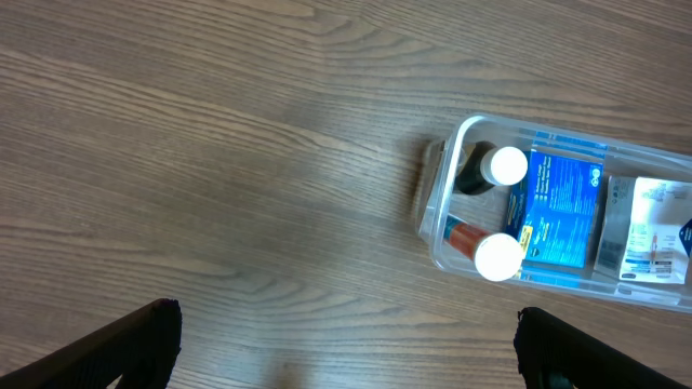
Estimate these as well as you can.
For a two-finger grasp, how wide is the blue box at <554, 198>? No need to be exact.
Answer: 3 inches
